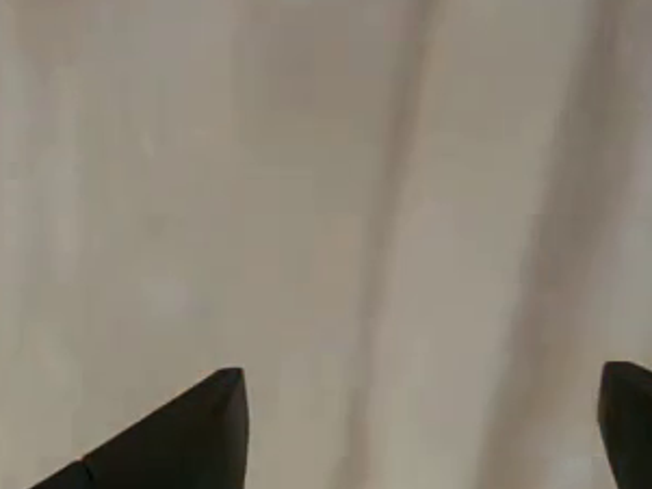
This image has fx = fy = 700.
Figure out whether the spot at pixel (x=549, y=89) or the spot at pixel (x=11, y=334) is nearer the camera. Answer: spot at pixel (x=549, y=89)
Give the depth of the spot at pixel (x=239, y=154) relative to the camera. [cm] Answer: 21.5
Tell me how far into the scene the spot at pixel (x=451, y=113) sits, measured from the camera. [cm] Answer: 20.2
